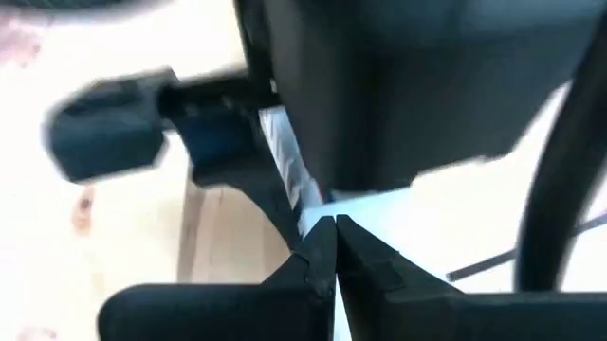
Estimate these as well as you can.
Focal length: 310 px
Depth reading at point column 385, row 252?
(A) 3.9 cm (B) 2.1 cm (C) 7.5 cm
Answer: (C)
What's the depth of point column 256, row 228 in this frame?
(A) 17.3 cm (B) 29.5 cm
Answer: (A)
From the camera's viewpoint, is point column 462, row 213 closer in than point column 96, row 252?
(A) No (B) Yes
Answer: (A)
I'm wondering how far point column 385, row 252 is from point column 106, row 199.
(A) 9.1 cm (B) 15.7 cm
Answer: (B)
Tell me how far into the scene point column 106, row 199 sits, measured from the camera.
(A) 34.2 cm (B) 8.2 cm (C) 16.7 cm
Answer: (C)
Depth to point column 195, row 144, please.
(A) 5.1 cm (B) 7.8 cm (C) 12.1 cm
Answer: (C)
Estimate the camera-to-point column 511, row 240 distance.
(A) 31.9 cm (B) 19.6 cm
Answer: (B)
